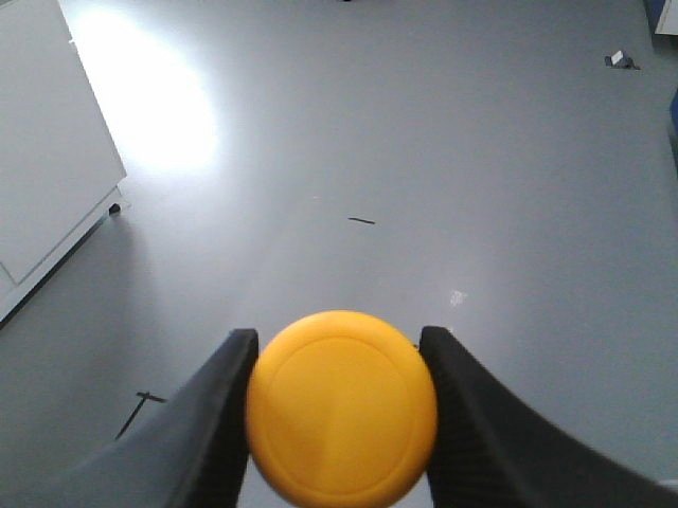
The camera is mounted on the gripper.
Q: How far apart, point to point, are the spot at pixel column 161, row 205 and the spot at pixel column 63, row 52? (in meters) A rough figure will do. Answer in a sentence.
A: Between the spot at pixel column 161, row 205 and the spot at pixel column 63, row 52, the distance is 0.55 meters.
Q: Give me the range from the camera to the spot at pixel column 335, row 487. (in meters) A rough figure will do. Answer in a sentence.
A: Seen from the camera, the spot at pixel column 335, row 487 lies at a depth of 0.09 meters.
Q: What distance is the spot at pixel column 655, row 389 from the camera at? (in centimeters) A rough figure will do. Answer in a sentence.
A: The spot at pixel column 655, row 389 appears at a camera distance of 123 centimeters.
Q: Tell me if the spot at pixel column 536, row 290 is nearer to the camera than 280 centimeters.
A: yep
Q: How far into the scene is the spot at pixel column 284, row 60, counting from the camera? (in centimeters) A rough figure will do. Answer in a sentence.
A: From where the picture was taken, the spot at pixel column 284, row 60 is about 251 centimeters away.
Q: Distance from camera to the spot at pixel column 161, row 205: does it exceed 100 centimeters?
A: yep
